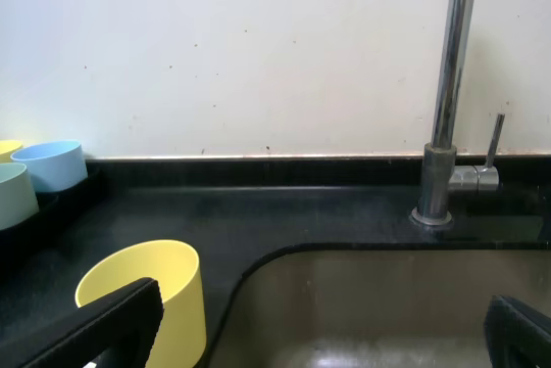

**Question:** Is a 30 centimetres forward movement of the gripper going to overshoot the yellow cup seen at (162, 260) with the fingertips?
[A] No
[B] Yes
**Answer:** B

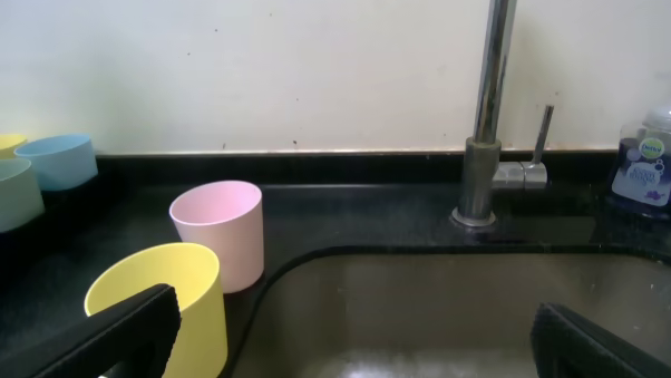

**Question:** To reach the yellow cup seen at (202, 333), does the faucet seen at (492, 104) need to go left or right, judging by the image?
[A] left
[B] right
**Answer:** A

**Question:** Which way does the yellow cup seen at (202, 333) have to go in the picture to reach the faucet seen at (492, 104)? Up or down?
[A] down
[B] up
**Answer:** B

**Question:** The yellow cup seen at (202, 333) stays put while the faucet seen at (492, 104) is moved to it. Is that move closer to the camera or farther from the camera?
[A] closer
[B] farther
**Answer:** A

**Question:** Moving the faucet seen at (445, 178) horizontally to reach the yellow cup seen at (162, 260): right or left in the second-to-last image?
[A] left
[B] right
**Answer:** A

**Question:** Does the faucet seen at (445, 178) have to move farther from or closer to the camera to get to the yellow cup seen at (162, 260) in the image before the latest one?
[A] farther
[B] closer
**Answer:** B

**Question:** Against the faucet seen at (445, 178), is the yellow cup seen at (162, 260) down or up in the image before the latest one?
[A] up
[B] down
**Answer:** B

